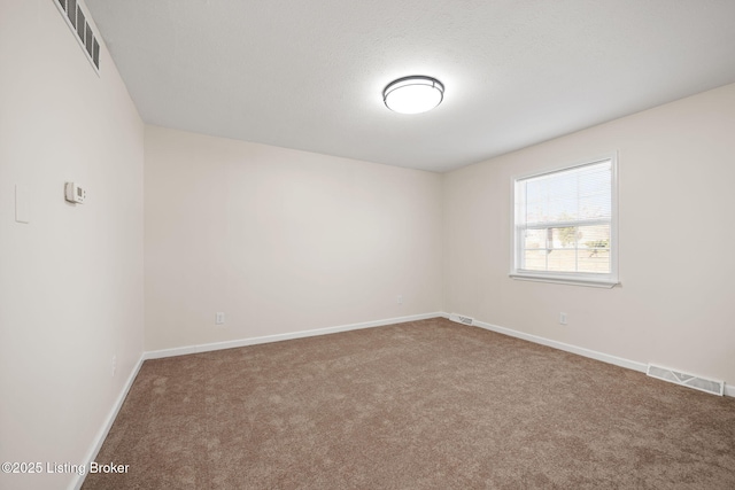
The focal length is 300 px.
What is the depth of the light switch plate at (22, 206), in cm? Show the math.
Endpoints: (21, 184), (21, 223)
Real size ≈ 13.9 cm
Size in the image = 223 − 184 = 39 px
Distance from the camera = focal length × real size / size in the image = 300 × 13.9 / 39 = 106.9 cm
